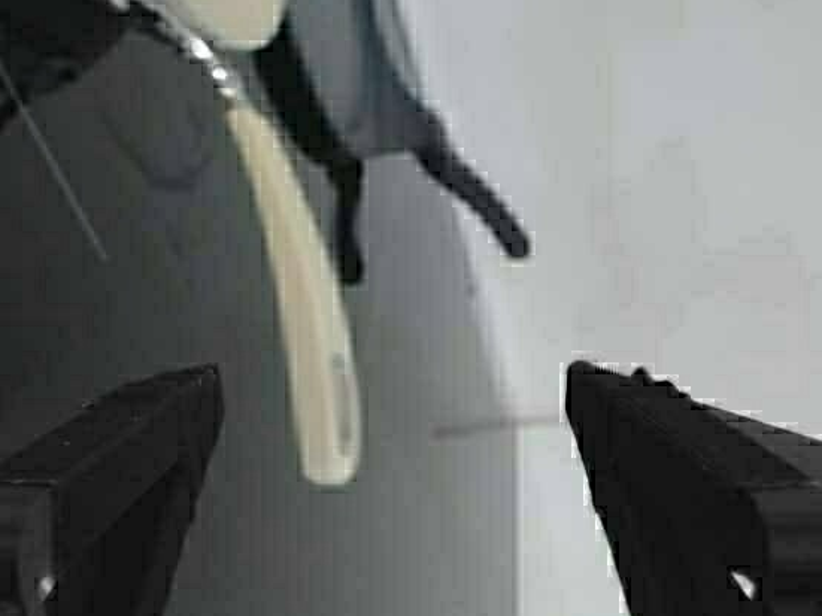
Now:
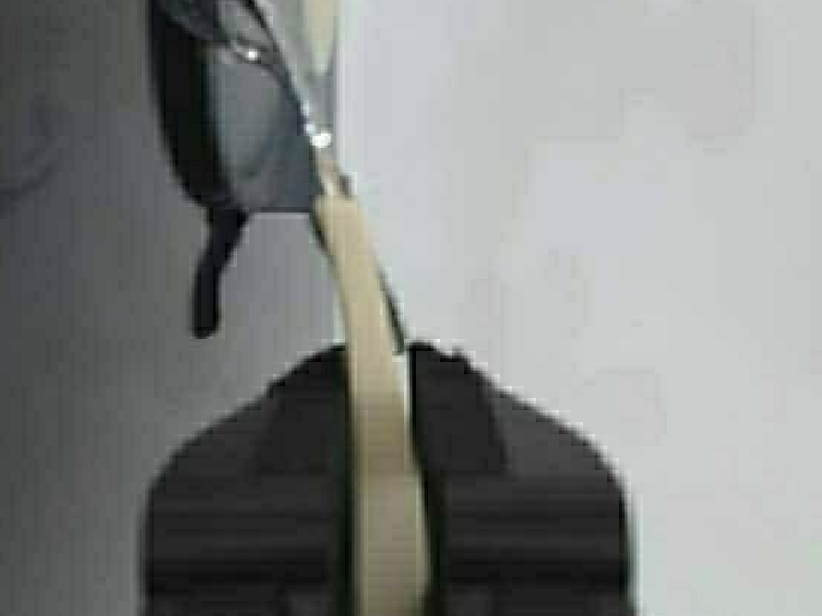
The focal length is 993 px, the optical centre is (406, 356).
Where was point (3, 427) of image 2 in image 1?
[221, 339]
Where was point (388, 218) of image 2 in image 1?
[492, 141]
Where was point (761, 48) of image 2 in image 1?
out of view
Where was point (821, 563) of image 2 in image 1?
out of view
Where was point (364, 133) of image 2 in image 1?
[452, 71]
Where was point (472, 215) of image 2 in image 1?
[566, 118]
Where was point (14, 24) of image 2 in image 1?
[160, 57]
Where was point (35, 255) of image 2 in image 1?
[212, 217]
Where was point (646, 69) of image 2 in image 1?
out of view
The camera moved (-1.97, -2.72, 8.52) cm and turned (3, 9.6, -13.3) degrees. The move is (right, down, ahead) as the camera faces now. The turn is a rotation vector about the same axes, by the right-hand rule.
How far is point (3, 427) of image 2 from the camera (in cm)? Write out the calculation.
Match in image 1: (221, 339)
Lens distortion: small
Without the rotation = (221, 339) rotated by (-3, -9.6, 13.3) degrees = (47, 327)
Disparity in y = 327 - 427 = -100 px
Pixels from centre = 327 - 356 = -29 px
Depth = (focal length * move down - pixels from centre * move ahead) / disparity = (993 * (-2.72) - (-29) * 8.52) / (-100) = (-2700.96 - (-247.08)) / (-100) = -2453.88 / (-100) = 24.5 cm
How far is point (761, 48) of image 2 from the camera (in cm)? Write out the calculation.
Match in image 1: out of view, so can't triangulate
Estimated depth ≈ 70.1 cm
